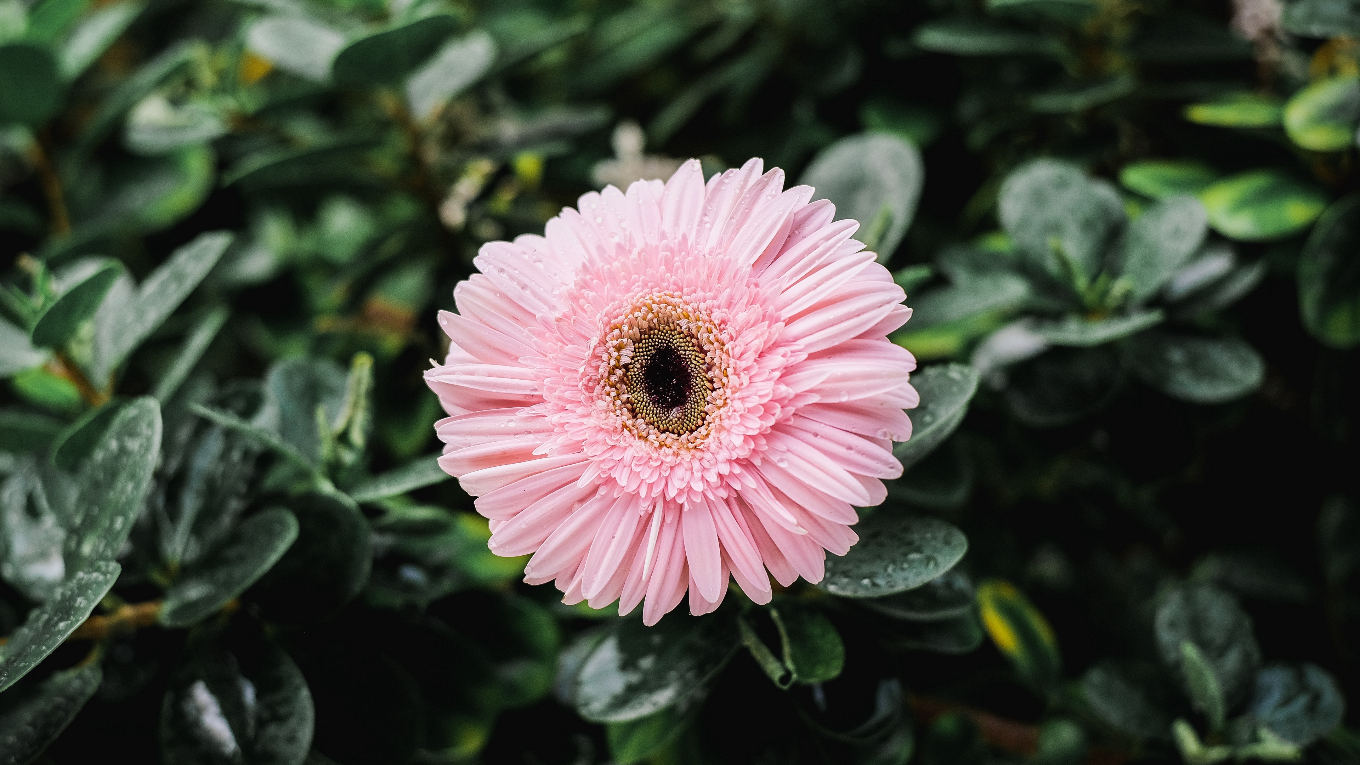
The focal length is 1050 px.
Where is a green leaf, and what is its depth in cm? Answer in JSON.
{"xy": [113, 483], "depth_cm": 20.4}
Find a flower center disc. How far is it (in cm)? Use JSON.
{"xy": [668, 381], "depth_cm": 19.8}
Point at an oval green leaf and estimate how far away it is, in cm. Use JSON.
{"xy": [650, 666], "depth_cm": 20.7}
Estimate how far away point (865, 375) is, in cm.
16.8
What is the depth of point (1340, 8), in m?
0.244
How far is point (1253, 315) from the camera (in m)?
0.285
